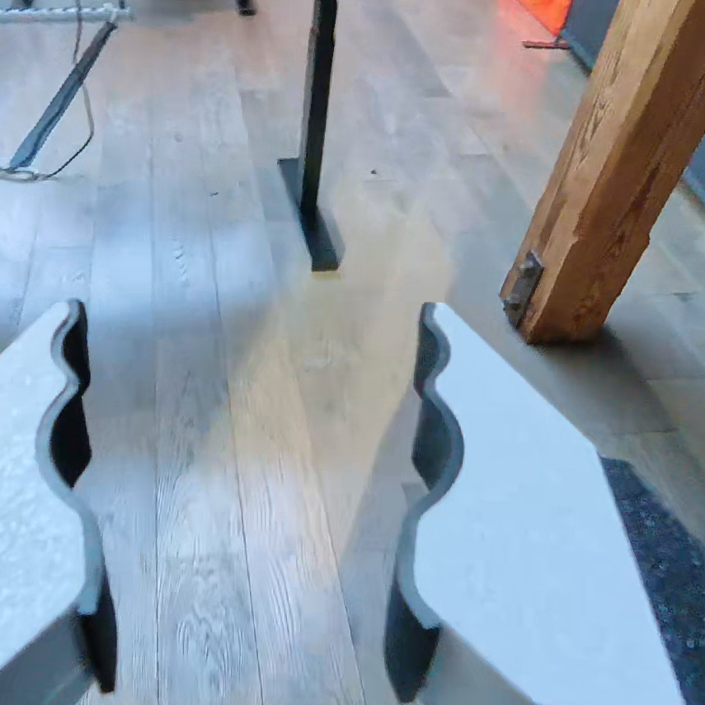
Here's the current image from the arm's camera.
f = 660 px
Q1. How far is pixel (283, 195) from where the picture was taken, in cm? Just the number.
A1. 207.8

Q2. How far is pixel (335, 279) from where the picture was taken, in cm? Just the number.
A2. 181.4

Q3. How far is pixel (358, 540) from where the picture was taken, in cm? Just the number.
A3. 127.0

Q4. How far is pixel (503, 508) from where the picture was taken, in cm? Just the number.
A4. 8.7

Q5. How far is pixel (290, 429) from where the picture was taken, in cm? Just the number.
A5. 143.1

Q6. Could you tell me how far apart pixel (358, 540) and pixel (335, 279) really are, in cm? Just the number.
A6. 78.0

